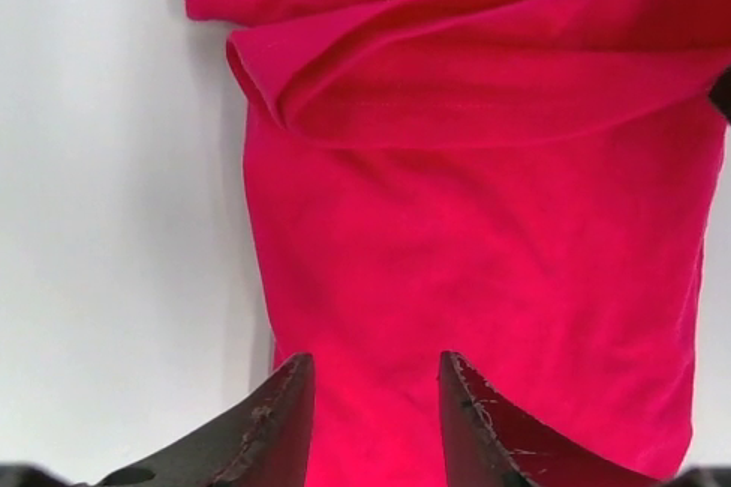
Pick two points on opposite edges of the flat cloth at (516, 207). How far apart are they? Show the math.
True span ≈ 18.7 cm
Edges: (255, 246), (717, 178)
Apparent span = √((717 - 255)² + (246 - 178)²) = 467 px
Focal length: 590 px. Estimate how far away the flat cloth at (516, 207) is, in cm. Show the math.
Depth = focal length · true span / apparent span = 590 · 18.7 / 467 = 23.6 cm
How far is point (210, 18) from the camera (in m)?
0.20
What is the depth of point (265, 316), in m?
0.23
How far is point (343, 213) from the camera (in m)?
0.21
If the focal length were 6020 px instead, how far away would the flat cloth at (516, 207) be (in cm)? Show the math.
Depth = focal length · true span / apparent span = 6020 · 18.7 / 467 = 241.1 cm
